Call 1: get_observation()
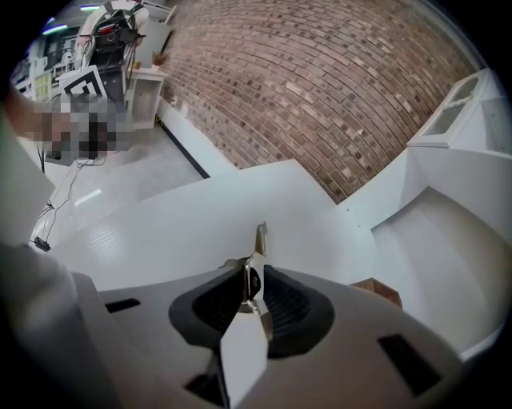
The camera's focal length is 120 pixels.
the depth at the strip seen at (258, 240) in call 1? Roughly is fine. 17 centimetres
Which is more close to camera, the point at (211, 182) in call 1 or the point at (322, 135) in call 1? The point at (211, 182) in call 1
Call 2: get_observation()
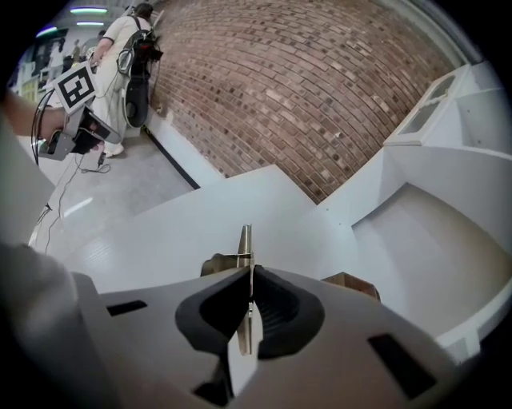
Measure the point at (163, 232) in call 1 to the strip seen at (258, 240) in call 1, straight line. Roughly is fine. 12 centimetres
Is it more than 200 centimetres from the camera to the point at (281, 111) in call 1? No
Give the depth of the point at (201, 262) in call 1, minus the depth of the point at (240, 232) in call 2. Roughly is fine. -12 centimetres
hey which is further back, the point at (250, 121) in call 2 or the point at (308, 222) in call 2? The point at (250, 121) in call 2
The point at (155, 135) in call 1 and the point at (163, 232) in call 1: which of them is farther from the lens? The point at (155, 135) in call 1
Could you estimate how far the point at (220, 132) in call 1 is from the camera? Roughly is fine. 93 centimetres
